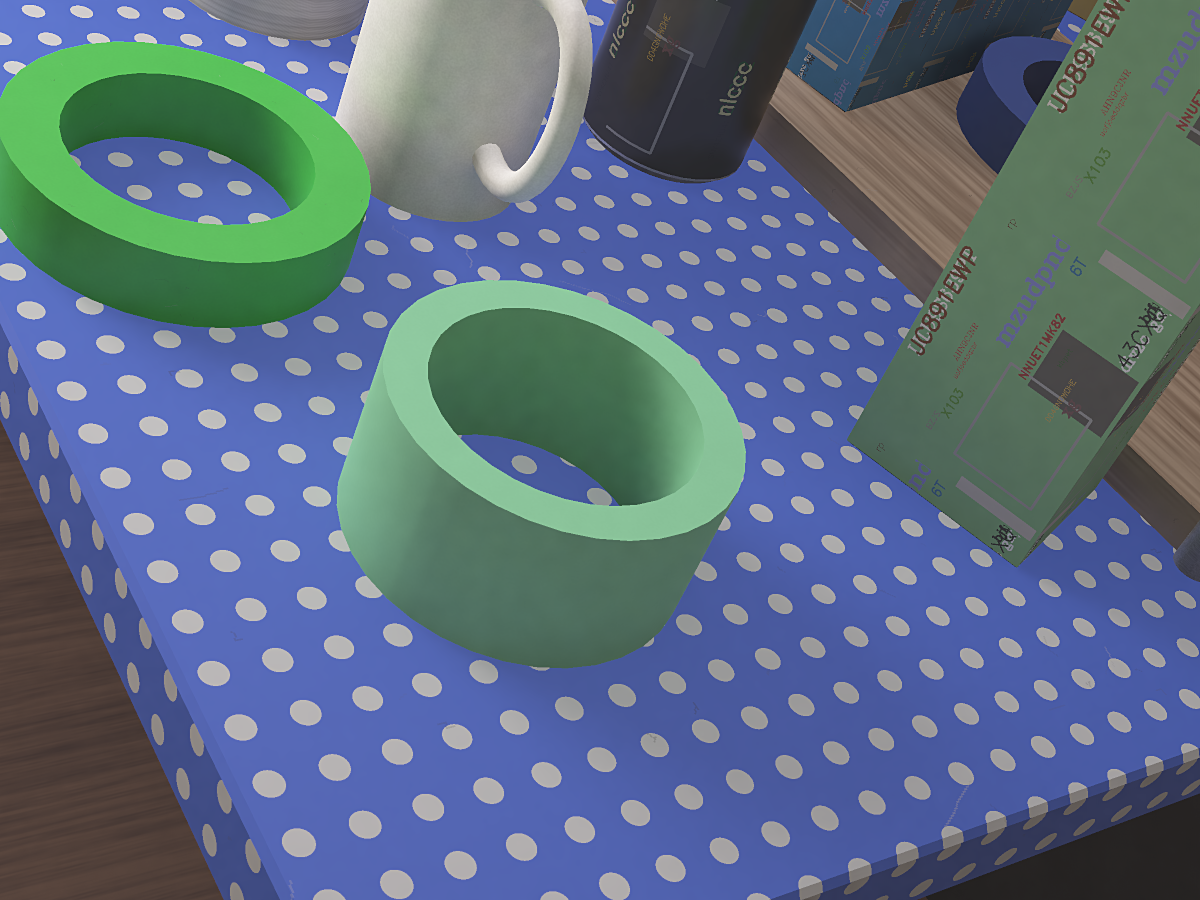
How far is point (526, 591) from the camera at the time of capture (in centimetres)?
45.1

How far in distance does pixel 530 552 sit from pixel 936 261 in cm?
27.7

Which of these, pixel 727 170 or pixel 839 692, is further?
pixel 727 170

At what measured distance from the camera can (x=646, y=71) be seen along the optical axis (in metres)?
0.647

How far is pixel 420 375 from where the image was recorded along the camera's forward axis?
463mm

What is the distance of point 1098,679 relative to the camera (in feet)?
1.785

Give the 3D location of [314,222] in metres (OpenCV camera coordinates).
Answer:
(-0.084, -0.067, 0.538)

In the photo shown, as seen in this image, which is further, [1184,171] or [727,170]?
[727,170]

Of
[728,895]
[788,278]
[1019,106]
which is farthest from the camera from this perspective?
[1019,106]

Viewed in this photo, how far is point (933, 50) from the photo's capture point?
75.0 centimetres

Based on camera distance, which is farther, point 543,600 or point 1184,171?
point 1184,171

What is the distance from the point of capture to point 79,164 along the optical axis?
1.840ft

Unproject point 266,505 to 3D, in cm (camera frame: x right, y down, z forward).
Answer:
(-8.8, 1.5, 48.0)

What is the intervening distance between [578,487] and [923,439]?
117 mm

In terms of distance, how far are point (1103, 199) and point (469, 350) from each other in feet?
0.595

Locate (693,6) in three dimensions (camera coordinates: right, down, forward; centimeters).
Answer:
(3.2, -15.2, 62.8)

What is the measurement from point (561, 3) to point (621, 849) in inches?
9.89

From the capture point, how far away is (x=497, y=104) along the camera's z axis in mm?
579

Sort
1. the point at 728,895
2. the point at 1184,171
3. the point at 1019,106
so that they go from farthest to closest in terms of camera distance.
the point at 1019,106 > the point at 1184,171 > the point at 728,895

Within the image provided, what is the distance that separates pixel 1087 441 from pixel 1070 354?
0.027 metres

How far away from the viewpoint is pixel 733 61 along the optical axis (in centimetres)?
63.9

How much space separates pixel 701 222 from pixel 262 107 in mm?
168

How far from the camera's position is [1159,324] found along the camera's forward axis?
1.684 ft
